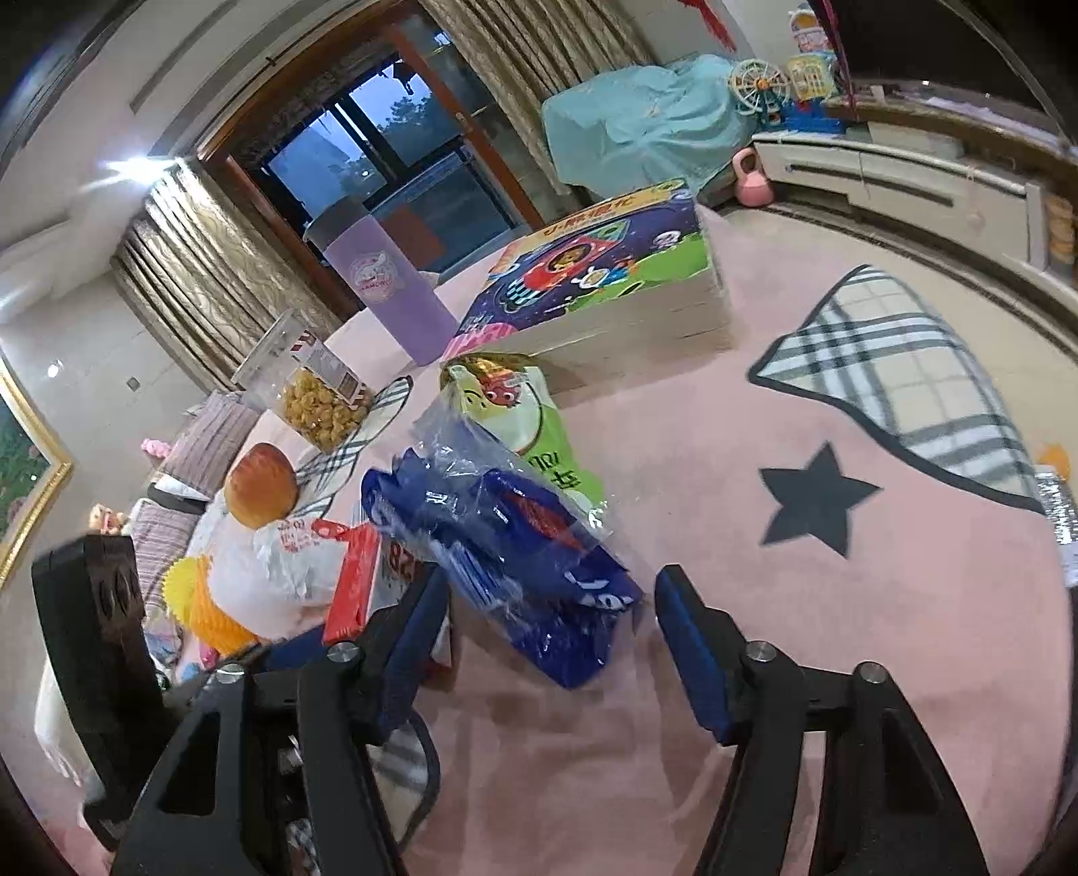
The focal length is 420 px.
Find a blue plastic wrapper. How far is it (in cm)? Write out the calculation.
Location: (518, 554)
Opposite edges: (463, 595), (554, 490)
Size in pixels = √((554 − 463)² + (595 − 490)²) = 139 px
Physical size ≈ 4.1 cm
Depth = focal length × physical size / size in pixels = 420 × 4.1 / 139 = 12.4 cm
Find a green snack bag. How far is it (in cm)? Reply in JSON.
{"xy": [503, 391], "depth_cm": 19.8}
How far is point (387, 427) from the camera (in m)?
0.355
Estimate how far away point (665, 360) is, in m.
0.205
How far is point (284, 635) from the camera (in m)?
0.234
